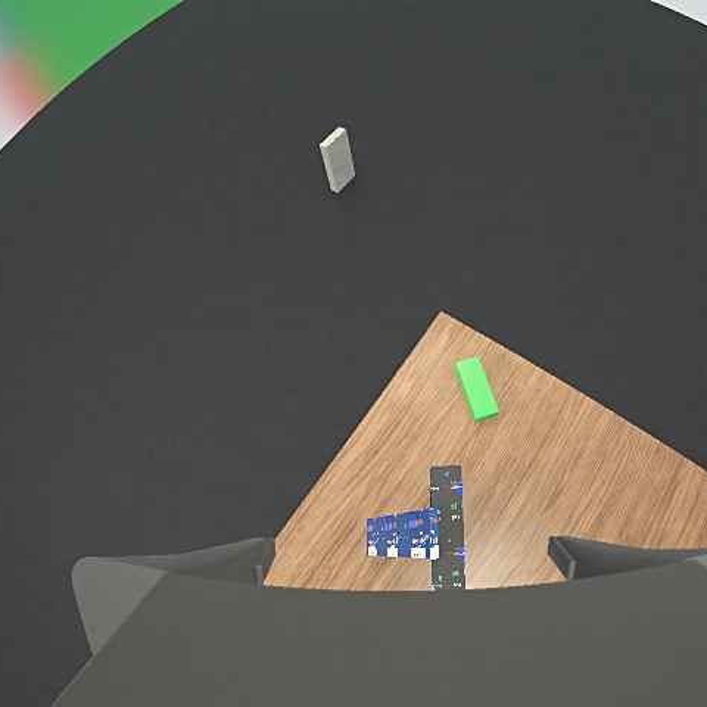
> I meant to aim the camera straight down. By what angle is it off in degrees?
25
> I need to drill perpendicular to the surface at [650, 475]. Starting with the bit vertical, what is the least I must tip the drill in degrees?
0
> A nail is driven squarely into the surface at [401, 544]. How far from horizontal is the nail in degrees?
25
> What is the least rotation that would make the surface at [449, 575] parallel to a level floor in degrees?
0
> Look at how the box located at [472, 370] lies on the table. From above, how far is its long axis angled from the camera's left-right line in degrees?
76
